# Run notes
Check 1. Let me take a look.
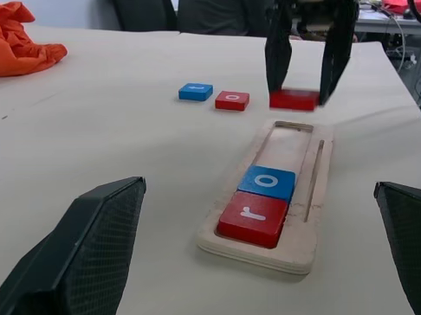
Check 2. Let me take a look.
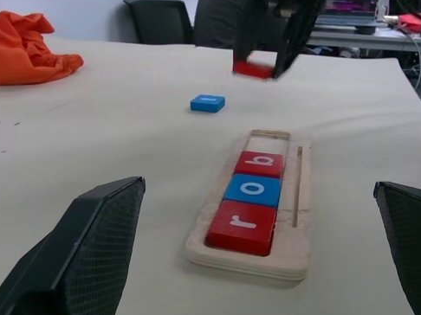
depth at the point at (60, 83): 47.1 cm
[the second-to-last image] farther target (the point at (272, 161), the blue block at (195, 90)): the blue block at (195, 90)
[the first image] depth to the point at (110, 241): 7.5 cm
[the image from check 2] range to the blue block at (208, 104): 34.1 cm
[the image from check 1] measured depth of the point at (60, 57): 49.9 cm
